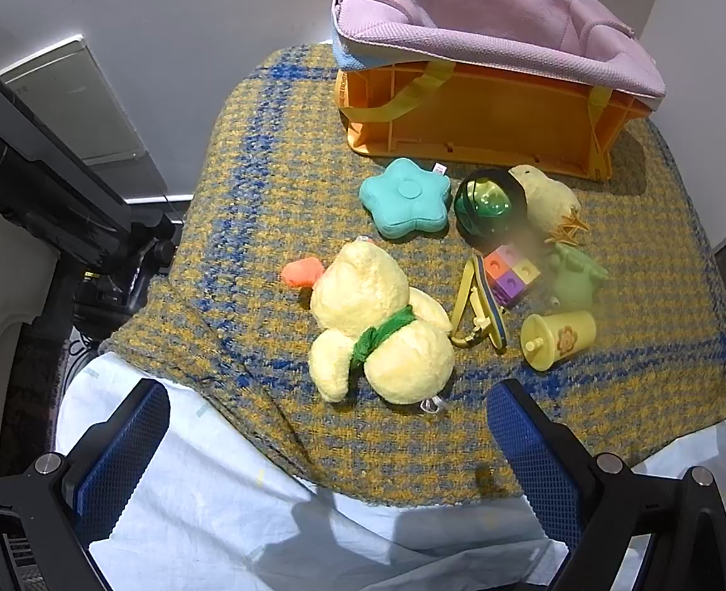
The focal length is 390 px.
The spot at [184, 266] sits 32 centimeters from the camera.
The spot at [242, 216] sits 33 centimeters from the camera.
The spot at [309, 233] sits 33 centimeters from the camera.
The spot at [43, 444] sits 68 centimeters from the camera.
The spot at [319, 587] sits 21 centimeters from the camera.
